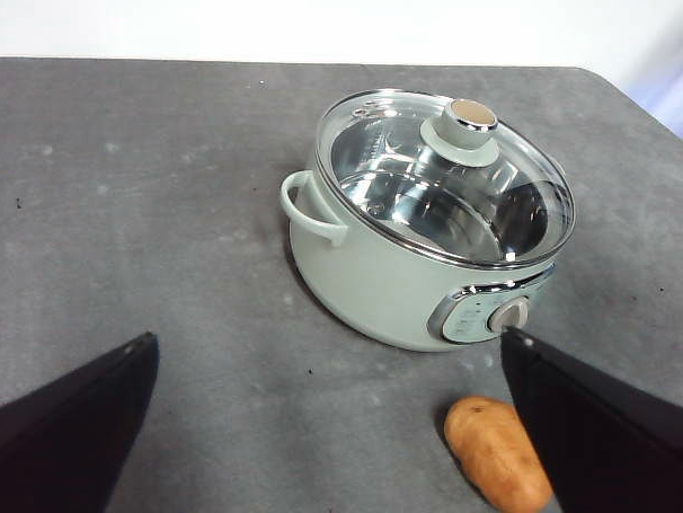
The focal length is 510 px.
The knob at (511, 315) is positioned to the gripper's right.
The lateral and vertical move bringing the gripper in line with the potato is 12 centimeters right and 20 centimeters down.
Along where the gripper points, the separation between its tips and the lid is 41 centimeters.
To center on the lid, the arm must translate right.
